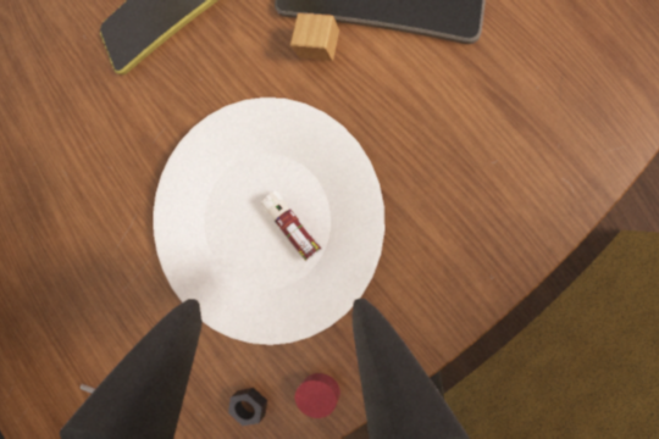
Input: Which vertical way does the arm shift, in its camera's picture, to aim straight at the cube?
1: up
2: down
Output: 1: up
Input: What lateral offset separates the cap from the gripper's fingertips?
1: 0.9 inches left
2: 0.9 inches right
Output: 2: 0.9 inches right
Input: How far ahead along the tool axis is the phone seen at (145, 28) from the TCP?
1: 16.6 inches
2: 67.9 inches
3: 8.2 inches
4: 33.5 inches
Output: 3: 8.2 inches
